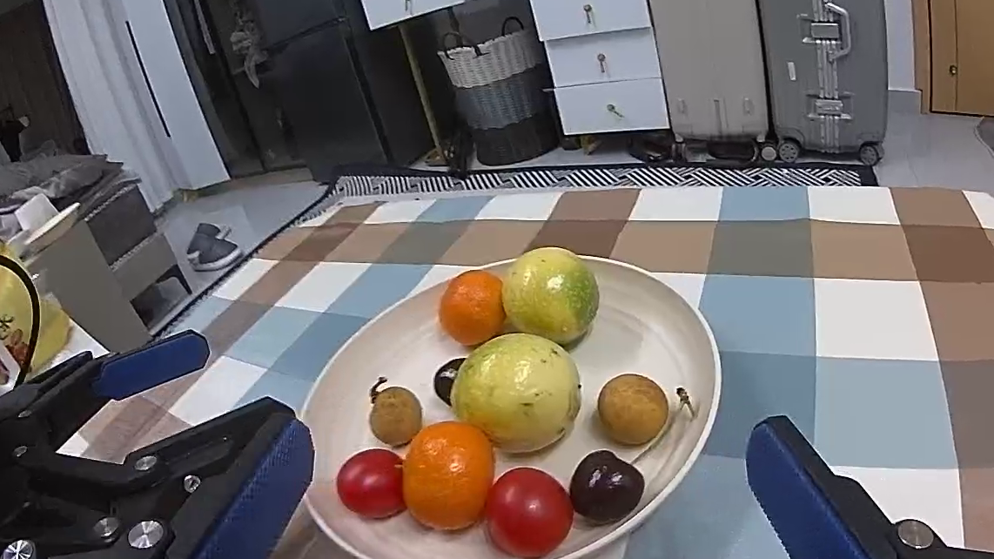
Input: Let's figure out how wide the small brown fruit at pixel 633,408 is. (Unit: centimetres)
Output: 2.9 cm
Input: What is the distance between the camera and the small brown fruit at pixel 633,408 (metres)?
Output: 0.199 m
